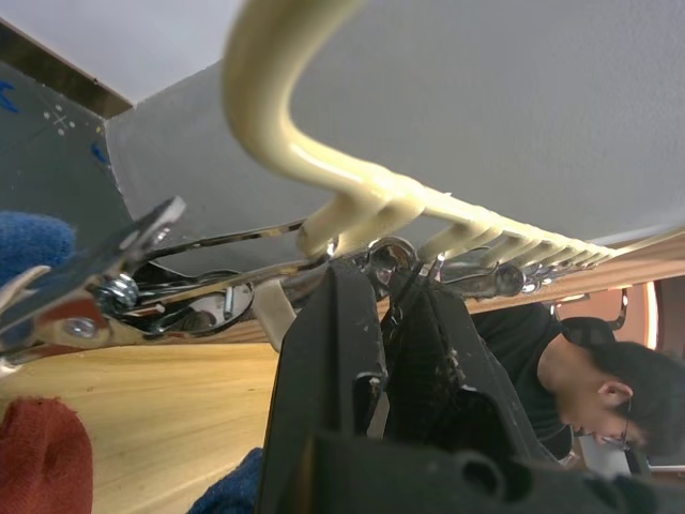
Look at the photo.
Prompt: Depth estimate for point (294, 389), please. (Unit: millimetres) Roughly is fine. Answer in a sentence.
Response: It's roughly 62 mm from the lens.

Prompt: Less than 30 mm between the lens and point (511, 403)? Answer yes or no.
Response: No.

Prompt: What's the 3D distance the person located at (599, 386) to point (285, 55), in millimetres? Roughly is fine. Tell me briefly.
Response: ~1012 mm

